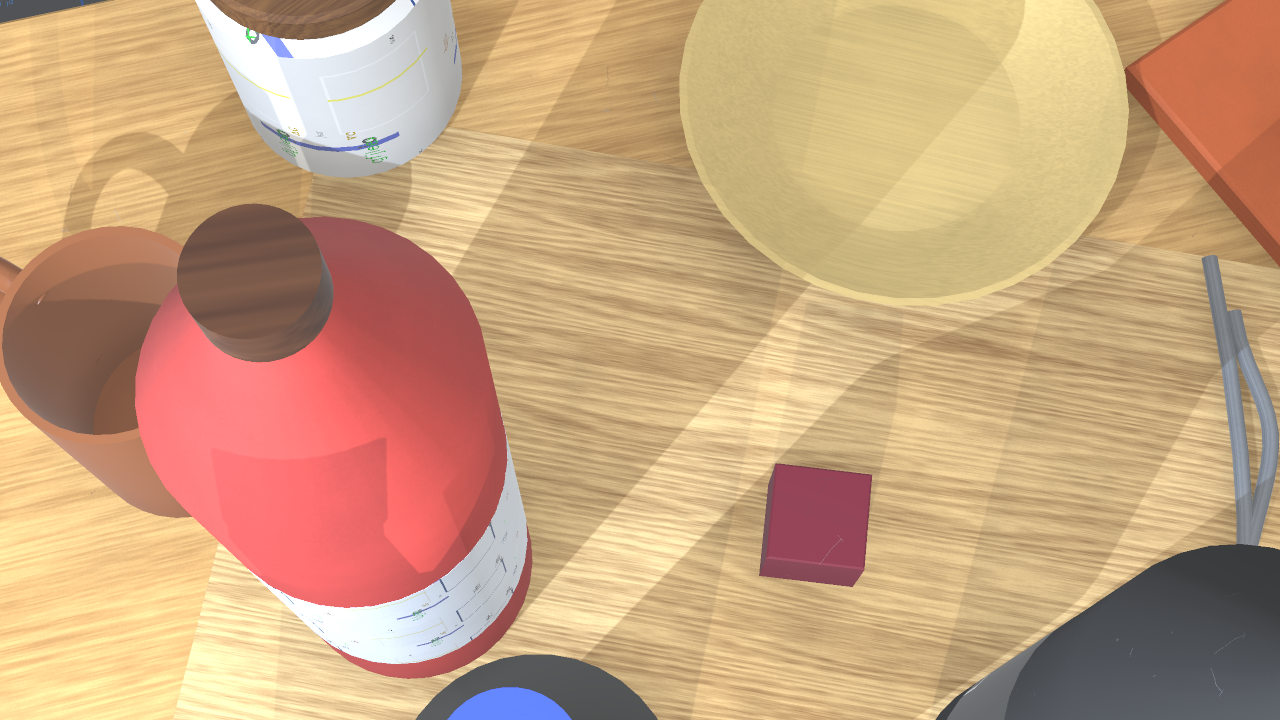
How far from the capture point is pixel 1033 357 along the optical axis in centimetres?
69.1

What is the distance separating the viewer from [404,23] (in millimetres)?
616

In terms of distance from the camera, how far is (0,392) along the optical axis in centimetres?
68.4

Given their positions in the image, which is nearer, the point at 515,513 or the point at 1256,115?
the point at 515,513

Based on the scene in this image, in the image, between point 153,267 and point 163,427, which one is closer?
point 163,427

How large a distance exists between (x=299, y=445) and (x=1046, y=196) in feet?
1.271

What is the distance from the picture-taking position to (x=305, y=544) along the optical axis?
0.427 meters

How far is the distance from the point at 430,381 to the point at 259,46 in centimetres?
23.2

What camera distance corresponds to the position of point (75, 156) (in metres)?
0.714

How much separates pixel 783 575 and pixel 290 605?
20.0 cm

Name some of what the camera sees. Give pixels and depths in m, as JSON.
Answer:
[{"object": "block", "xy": [816, 525], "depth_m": 0.635}, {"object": "plate", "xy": [905, 136], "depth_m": 0.715}]

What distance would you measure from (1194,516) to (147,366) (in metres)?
0.413

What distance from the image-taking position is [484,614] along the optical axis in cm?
59.5

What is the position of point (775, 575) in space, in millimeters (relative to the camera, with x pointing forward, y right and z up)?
(659, 50, -80)

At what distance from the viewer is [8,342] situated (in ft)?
1.907

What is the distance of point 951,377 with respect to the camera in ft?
2.259

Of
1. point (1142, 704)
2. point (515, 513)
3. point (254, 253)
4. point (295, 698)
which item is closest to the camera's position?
point (254, 253)

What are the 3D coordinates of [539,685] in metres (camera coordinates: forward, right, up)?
(0.441, -0.025, -0.081)
